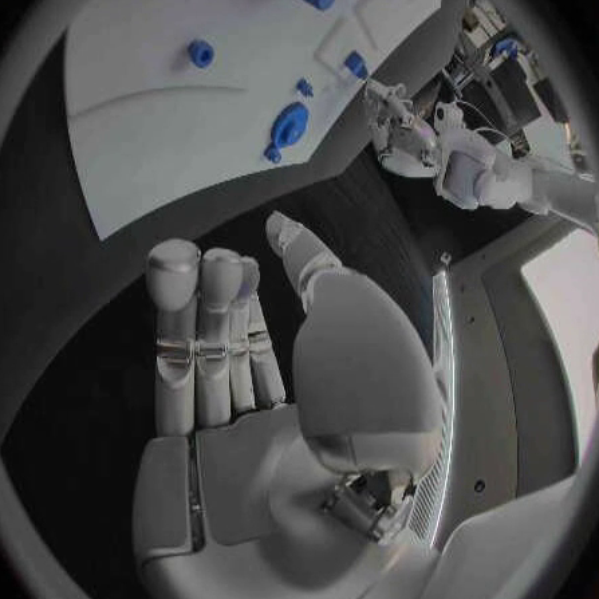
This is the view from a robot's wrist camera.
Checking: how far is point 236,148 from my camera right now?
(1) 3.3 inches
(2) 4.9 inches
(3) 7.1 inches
(3)
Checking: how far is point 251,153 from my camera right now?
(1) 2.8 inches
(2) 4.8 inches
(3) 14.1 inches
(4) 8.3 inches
(4)
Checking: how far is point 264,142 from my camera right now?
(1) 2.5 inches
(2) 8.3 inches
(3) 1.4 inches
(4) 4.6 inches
(2)
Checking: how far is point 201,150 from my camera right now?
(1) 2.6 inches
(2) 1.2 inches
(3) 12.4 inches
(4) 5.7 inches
(4)
